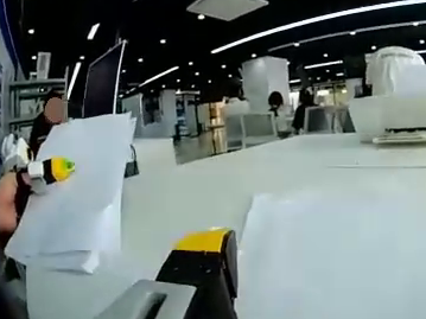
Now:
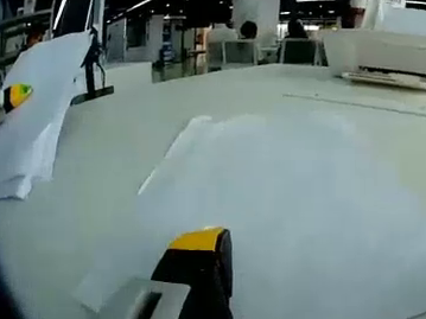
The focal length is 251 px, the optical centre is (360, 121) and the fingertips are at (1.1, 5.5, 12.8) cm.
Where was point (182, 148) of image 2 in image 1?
[257, 227]
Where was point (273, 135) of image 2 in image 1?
[338, 205]
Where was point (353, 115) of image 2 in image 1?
[397, 177]
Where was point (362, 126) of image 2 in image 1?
[409, 185]
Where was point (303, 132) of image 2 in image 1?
[362, 199]
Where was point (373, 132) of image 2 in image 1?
[416, 189]
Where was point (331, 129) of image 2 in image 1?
[381, 193]
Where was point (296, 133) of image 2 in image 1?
[356, 200]
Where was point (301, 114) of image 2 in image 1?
[351, 183]
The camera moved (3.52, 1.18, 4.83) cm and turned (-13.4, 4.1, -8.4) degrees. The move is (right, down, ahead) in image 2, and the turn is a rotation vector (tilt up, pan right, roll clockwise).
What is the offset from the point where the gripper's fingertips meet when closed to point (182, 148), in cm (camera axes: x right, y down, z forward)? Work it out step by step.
In image 1: (257, 227)
Lens distortion: too large to triangulate
Depth ≈ 20.1 cm
Right of the camera ≈ -17.6 cm
Down from the camera ≈ 2.7 cm
Offset = (right, down, depth) − fingertips = (-17.6, 2.7, 20.1) − (1.1, 5.5, 12.8) = (-18.7, -2.8, 7.3) cm
Between the fingers? no
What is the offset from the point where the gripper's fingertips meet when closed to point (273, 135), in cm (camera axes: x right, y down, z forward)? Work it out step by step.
In image 1: (338, 205)
Lens distortion: small
Without the rotation = (338, 205) rotated by (13.4, -4.1, 8.4) degrees = (314, 139)
Shift in x = 314 − 273 = 41 px
Pixels from centre = 314 − 360 = -46 px
Depth = (focal length × move right − pixels from centre × move ahead) ÷ shift = (251 × 3.52 − (-46) × 4.83) ÷ 41 = (883.52 − (-222.18)) ÷ 41 = 1105.7 ÷ 41 = 27.0 cm
Right of the camera ≈ -9.8 cm
Down from the camera ≈ 1.7 cm
Offset = (right, down, depth) − fingertips = (-9.8, 1.7, 27.0) − (1.1, 5.5, 12.8) = (-10.9, -3.8, 14.2) cm
Between the fingers? no
